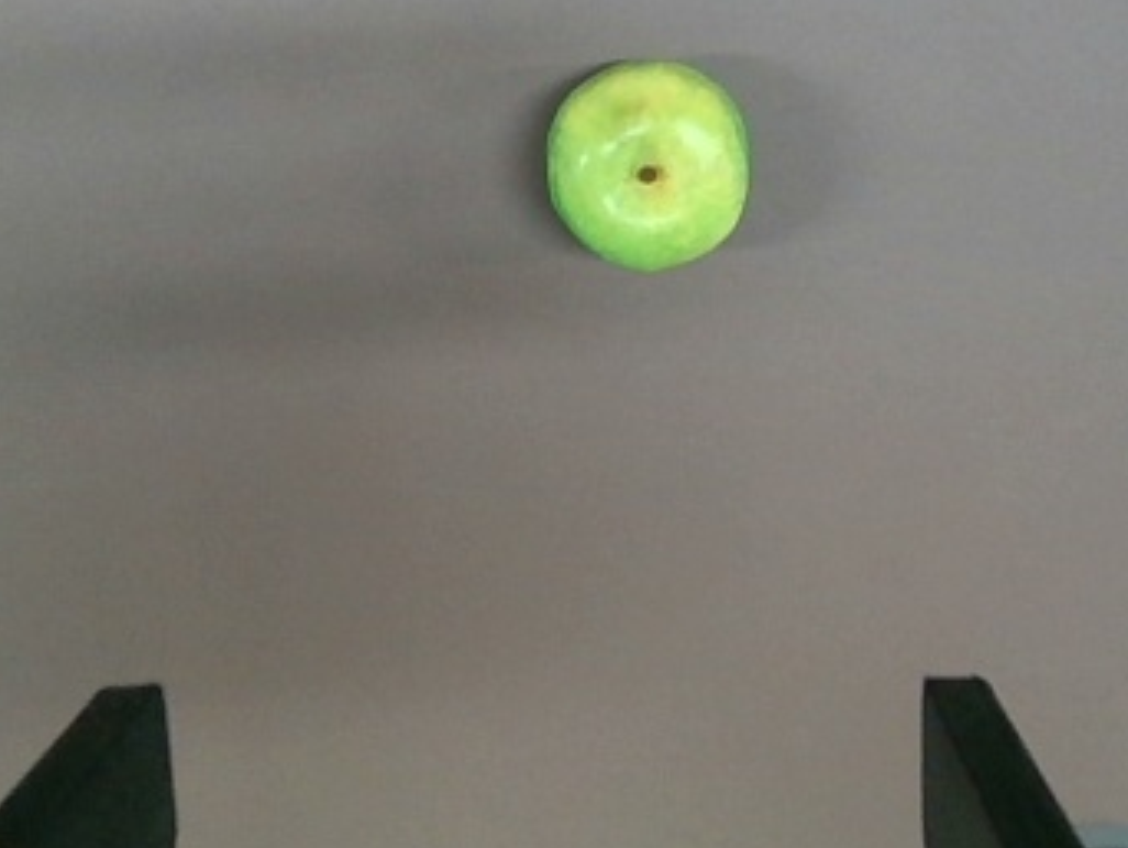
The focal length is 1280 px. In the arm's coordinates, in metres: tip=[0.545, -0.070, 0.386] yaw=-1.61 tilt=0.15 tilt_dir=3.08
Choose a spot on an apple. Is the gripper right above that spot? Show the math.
Apple: at (648, 136)
Spot straight below the gripper: (595, 173)
Offset right in the picture ≈ 0.020 m
Offset up in the picture ≈ 0.014 m
Picture right, in the arm's axes = (cos(yaw), sin(yaw)) = (cos(-1.61), sin(-1.61)) = (-0.039, -0.999)
Picture up, in the arm's axes = (-sin(yaw), cos(yaw)) = (0.999, -0.039)
Move = offset right × picture right + offset up × picture up = 0.020 × (-0.039, -0.999) + 0.014 × (0.999, -0.039) = (0.013, -0.021) m
New position = tip + move = (0.545, -0.070) + (0.013, -0.021) = (0.558, -0.091) m
Distance to move = √(0.013² + (-0.021)²) = 0.025 m
Lined up (within 0.02 m)? 0.025 ≥ 0.02, so no
